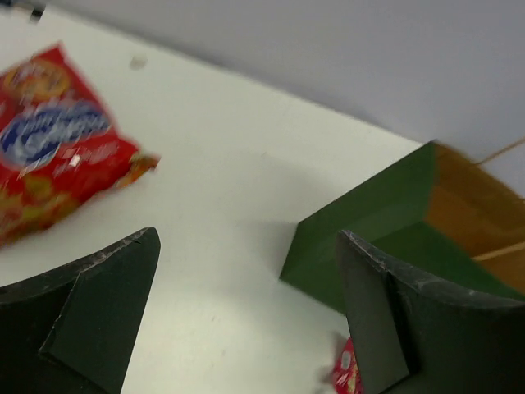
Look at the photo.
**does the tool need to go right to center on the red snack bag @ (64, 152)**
nope

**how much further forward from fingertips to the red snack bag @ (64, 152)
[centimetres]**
approximately 17.6 centimetres

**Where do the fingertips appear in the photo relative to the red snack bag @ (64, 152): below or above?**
below

